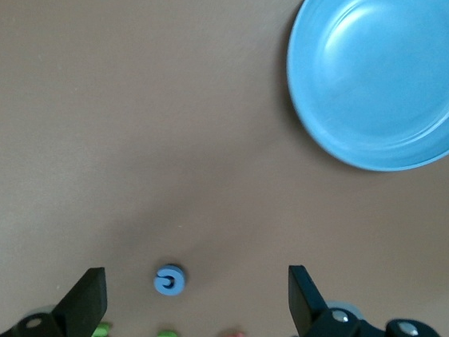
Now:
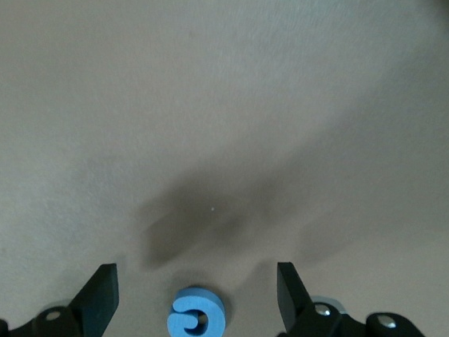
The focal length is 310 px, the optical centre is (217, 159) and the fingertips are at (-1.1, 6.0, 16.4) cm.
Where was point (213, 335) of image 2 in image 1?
[178, 289]
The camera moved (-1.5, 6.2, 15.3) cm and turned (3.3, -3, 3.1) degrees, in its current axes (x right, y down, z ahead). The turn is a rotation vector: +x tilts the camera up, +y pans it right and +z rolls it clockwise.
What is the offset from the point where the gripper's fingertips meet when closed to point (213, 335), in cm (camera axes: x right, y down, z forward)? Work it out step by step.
Match in image 1: (178, 289)
Lens distortion: small
Without the rotation = (178, 289) rotated by (-3.3, 3, -3.1) degrees = (201, 311)
Disparity in y = 311 - 335 = -24 px
Pixels from centre = 311 - 159 = 152 px
Depth = (focal length * move down - pixels from centre * move ahead) / disparity = (310 * 6.2 - 152 * 15.3) / (-24) = (1922 - 2325.6) / (-24) = -403.6 / (-24) = 16.8 cm
Right of the camera = (x - centre x) * depth / focal length = (213 - 217) * 16.8 / 310 = -0.2 cm
Down from the camera = (y - centre y) * depth / focal length = (335 - 159) * 16.8 / 310 = 9.5 cm
From the fingertips = (right, down, depth) - fingertips = (-0.2, 9.5, 16.8) - (-1.1, 6.0, 16.4) = (0.9, 3.5, 0.4) cm
Would the fingertips close on that exact spot? no
